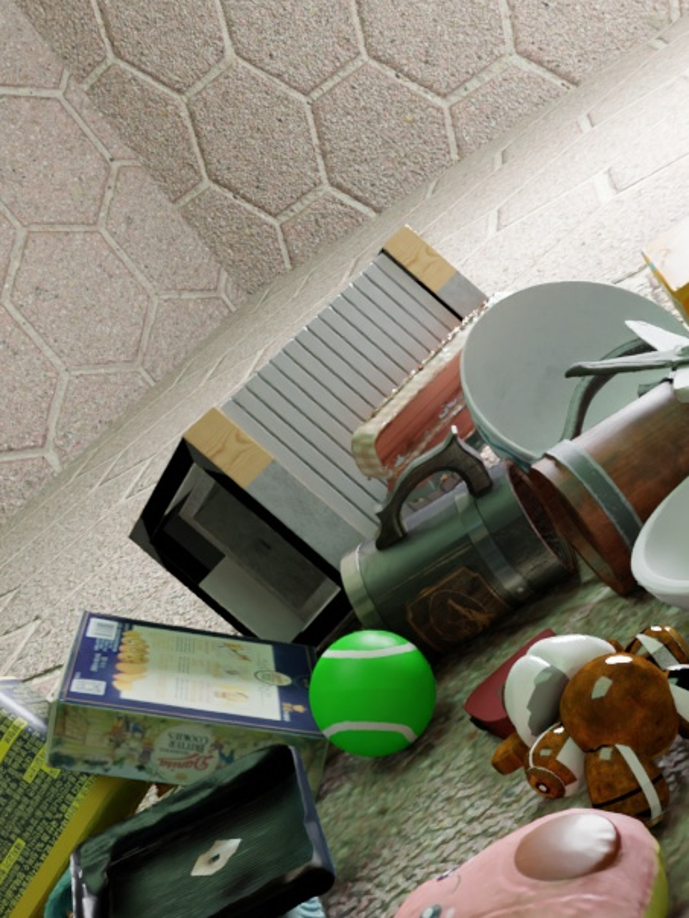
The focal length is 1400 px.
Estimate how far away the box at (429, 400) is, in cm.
87.6
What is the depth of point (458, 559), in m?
0.724
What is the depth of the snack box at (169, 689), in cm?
78.8
